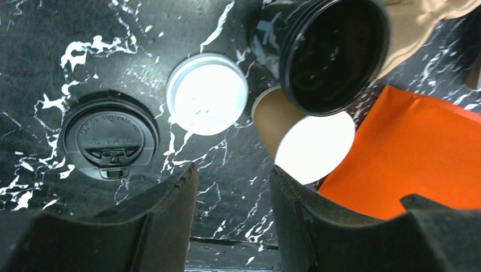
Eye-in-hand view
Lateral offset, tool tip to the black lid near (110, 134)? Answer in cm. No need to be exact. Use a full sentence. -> To be in line with the black lid near (110, 134), the fingertips should slide 12 centimeters left.
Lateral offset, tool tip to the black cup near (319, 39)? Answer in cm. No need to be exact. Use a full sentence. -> To be in line with the black cup near (319, 39), the fingertips should slide 8 centimeters right.
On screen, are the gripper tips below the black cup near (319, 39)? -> Yes.
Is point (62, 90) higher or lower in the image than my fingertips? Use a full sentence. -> Point (62, 90) is higher in the image.
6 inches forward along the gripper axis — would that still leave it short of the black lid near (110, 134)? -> No.
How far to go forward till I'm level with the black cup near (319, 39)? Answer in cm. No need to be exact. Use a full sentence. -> Projected onto the approach axis, the distance from the fingertips to the black cup near (319, 39) comes to 14 centimeters.
